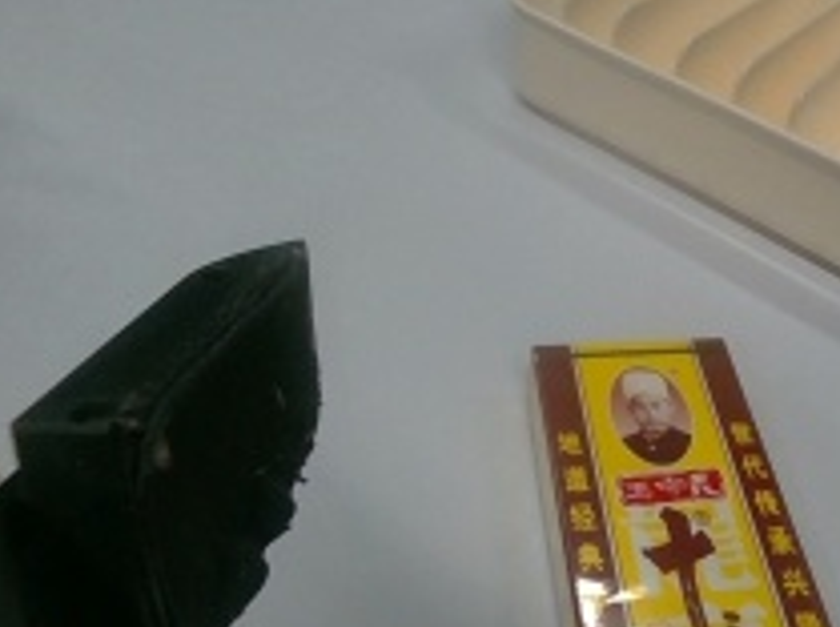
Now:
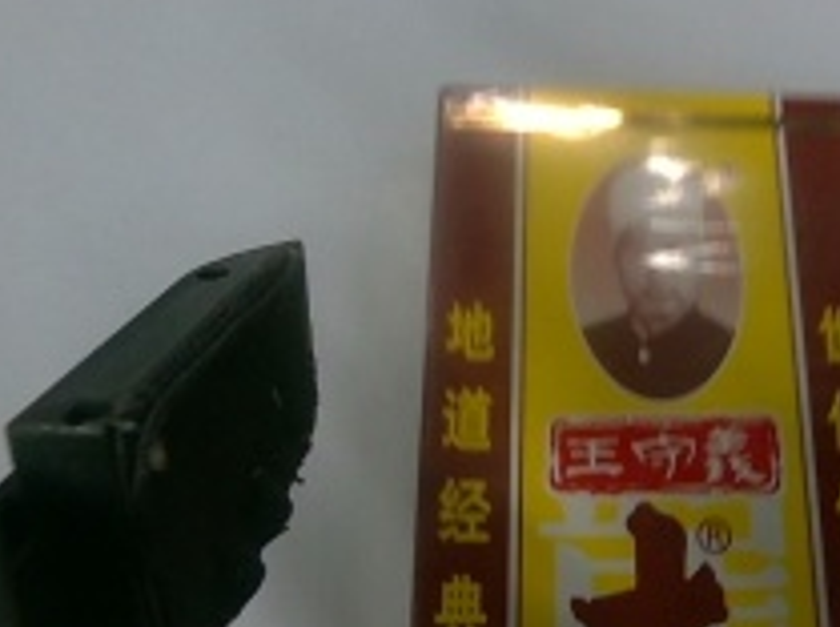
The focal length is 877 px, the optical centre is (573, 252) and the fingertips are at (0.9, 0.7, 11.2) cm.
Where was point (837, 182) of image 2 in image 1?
[725, 370]
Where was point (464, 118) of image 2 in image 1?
[546, 357]
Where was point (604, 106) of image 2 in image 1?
[611, 347]
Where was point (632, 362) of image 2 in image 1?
[647, 451]
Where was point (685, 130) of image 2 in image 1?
[650, 355]
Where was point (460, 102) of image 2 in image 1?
[541, 351]
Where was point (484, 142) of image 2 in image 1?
[558, 365]
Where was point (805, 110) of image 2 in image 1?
[704, 344]
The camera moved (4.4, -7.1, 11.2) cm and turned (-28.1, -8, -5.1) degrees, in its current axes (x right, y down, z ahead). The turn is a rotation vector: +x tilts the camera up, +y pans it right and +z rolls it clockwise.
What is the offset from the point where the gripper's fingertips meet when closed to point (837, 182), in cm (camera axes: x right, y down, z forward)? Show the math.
Match in image 1: (725, 370)
Lens distortion: small
Without the rotation = (725, 370) rotated by (28.1, 8, 5.1) degrees = (878, -58)
Parallax in y = -58 - 182 = -240 px
Pixels from centre = -58 - 252 = -310 px
Depth = (focal length * move down - pixels from centre * move ahead) / parallax = (877 * (-7.1) - (-310) * 11.2) / (-240) = (-6226.7 - (-3472)) / (-240) = -2754.7 / (-240) = 11.5 cm
Right of the camera = (x - centre x) * depth / focal length = (837 - 573) * 11.5 / 877 = 3.5 cm
Down from the camera = (y - centre y) * depth / focal length = (182 - 252) * 11.5 / 877 = -0.9 cm
Offset = (right, down, depth) - fingertips = (3.5, -0.9, 11.5) - (0.9, 0.7, 11.2) = (2.6, -1.6, 0.3) cm
If I closed now, would that point be between the fingertips? maybe
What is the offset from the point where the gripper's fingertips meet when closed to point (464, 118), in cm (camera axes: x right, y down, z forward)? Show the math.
Match in image 1: (546, 357)
Lens distortion: small
Without the rotation = (546, 357) rotated by (28.1, 8, 5.1) degrees = (684, -87)
Parallax in x = 684 - 464 = 220 px
Pixels from centre = 684 - 573 = 111 px
Depth = (focal length * move right - pixels from centre * move ahead) / parallax = (877 * 4.4 - 111 * 11.2) / 220 = (3858.8 - 1243.2) / 220 = 2615.6 / 220 = 11.9 cm
Right of the camera = (x - centre x) * depth / focal length = (464 - 573) * 11.9 / 877 = -1.5 cm
Down from the camera = (y - centre y) * depth / focal length = (118 - 252) * 11.9 / 877 = -1.8 cm
Offset = (right, down, depth) - fingertips = (-1.5, -1.8, 11.9) - (0.9, 0.7, 11.2) = (-2.4, -2.5, 0.7) cm
If I closed now, would that point be between the fingertips? no
